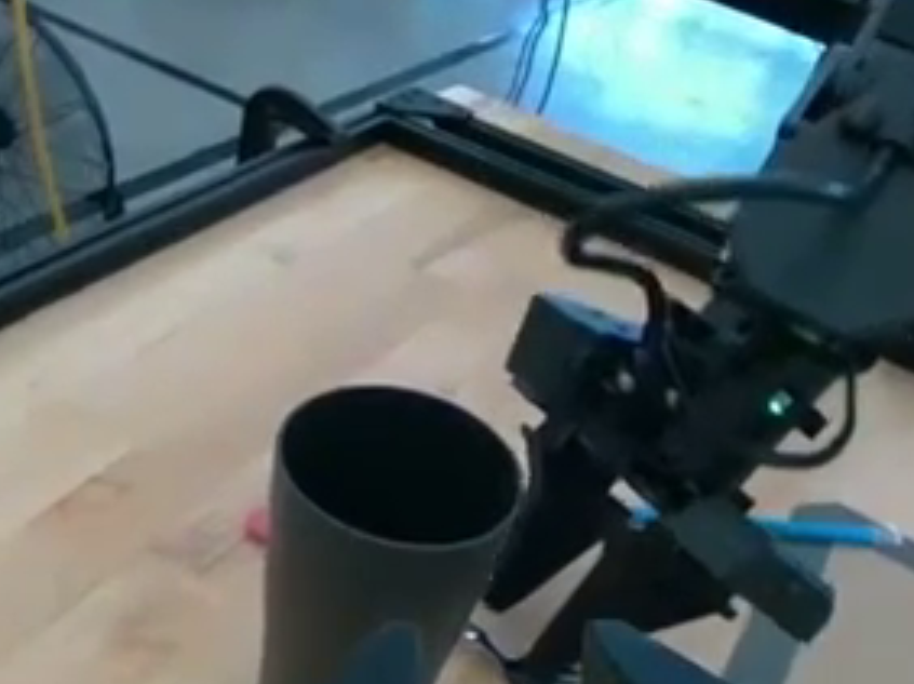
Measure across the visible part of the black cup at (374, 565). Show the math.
True size ≈ 6.8 cm
Opposite edges: (266, 558), (489, 573)
Size in the image = √((489 − 266)² + (573 − 558)²) = 224 px
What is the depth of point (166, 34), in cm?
342.8
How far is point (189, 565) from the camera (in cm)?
44.7
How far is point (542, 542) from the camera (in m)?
0.443
